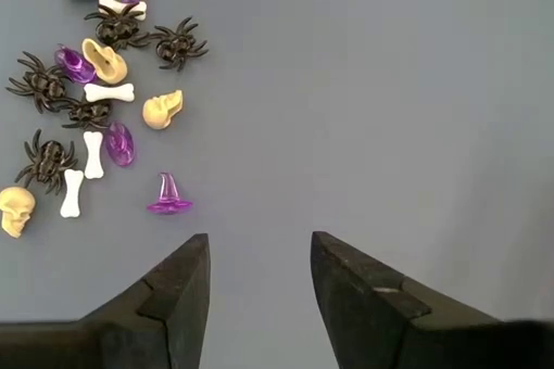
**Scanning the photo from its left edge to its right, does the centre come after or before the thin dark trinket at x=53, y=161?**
After

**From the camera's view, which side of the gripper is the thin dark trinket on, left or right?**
Left

